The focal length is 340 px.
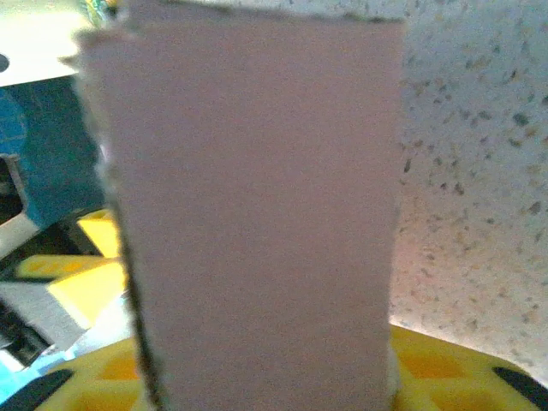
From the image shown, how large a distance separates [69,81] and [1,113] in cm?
14.2

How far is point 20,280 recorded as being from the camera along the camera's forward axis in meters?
0.183

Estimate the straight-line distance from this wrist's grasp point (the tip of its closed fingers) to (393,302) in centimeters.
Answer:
6.5

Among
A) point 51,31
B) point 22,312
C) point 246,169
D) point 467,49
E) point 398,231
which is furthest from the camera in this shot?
point 51,31

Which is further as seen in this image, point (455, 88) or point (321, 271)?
point (455, 88)

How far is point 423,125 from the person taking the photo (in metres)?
0.099

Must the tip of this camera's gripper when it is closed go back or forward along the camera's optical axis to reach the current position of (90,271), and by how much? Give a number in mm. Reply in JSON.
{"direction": "forward", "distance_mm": 92}

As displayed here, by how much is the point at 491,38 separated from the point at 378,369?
7.8 cm

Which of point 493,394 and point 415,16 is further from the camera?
point 415,16

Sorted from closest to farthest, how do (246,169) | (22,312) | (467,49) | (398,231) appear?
1. (246,169)
2. (467,49)
3. (398,231)
4. (22,312)

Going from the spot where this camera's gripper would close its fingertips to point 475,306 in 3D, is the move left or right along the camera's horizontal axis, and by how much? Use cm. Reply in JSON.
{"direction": "right", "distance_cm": 6.3}

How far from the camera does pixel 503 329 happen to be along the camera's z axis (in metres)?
0.101

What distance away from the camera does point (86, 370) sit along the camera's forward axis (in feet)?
0.209

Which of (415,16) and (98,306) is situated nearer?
(415,16)

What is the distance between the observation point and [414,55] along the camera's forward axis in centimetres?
9.4

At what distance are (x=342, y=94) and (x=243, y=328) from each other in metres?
0.034

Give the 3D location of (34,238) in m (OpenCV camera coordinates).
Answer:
(-0.164, 0.020, 0.226)

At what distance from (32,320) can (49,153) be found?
0.642 metres

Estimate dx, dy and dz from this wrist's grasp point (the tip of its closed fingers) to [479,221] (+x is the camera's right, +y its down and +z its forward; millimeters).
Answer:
(57, -31, 2)

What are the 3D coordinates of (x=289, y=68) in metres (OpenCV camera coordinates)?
(0.002, -0.017, 0.040)

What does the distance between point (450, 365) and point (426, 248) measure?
5.4 centimetres

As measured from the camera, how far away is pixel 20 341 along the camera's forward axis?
204 millimetres

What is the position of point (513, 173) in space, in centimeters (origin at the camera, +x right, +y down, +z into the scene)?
(6.0, -0.9, 8.4)

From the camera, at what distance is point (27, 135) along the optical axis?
0.679m

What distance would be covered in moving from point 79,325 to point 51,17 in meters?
0.285

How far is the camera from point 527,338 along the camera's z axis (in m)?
0.096

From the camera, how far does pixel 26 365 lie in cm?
20.8
